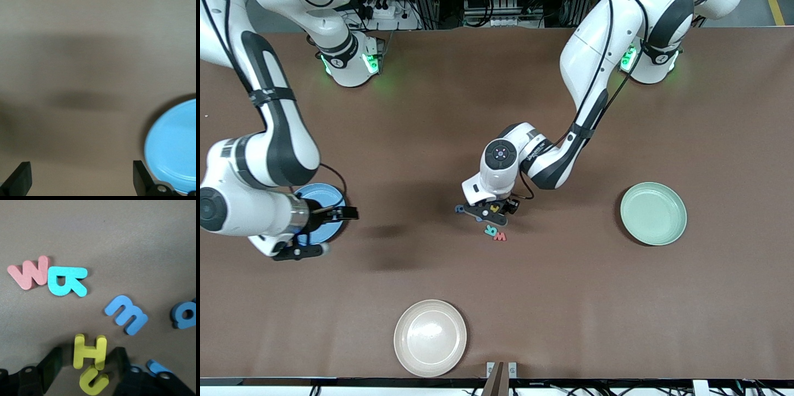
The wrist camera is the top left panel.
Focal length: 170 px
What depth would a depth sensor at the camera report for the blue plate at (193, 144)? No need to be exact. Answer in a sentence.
Along the camera's viewing axis, the blue plate at (193, 144) is 314 mm out.
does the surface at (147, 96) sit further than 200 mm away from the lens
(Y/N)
Y
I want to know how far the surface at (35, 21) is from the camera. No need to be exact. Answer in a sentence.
Along the camera's viewing axis, the surface at (35, 21) is 290 mm out.
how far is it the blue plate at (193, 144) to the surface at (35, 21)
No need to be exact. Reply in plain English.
Straight-line distance, the blue plate at (193, 144) to the surface at (35, 21): 353 mm.
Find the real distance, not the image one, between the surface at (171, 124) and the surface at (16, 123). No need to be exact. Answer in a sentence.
The real-world distance between the surface at (171, 124) and the surface at (16, 123) is approximately 310 mm.
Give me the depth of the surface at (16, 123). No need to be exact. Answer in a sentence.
The photo places the surface at (16, 123) at a depth of 366 mm.
